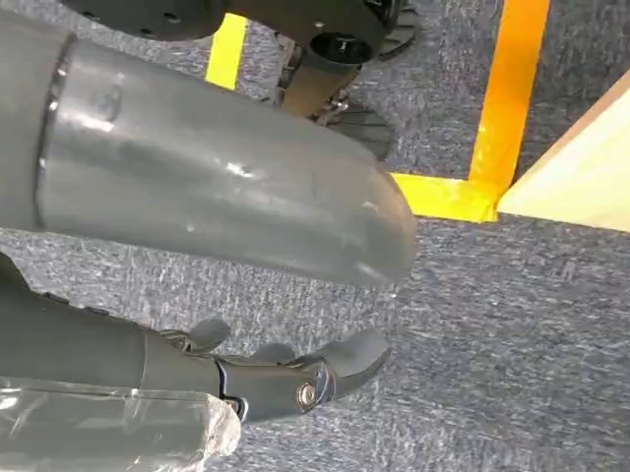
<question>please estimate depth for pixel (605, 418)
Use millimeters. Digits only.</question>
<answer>616</answer>
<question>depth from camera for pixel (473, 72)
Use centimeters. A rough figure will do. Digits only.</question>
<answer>68</answer>
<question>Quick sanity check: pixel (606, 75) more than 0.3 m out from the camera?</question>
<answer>Yes</answer>
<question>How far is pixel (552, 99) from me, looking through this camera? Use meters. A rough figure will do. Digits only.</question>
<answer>0.66</answer>
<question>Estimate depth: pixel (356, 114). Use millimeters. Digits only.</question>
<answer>703</answer>
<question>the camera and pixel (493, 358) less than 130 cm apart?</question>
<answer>Yes</answer>
